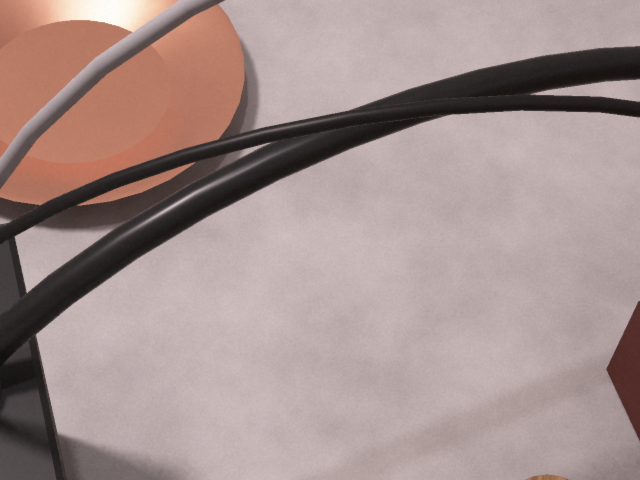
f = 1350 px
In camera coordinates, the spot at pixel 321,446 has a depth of 54.4 cm.
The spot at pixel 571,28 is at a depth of 68.6 cm.
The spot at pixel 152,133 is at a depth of 62.5 cm.
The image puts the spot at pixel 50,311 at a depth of 37.1 cm.
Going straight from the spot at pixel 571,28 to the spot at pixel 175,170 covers 22.5 cm.
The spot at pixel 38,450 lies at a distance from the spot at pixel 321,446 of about 18.7 cm.
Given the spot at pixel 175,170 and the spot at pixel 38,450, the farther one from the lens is the spot at pixel 175,170.
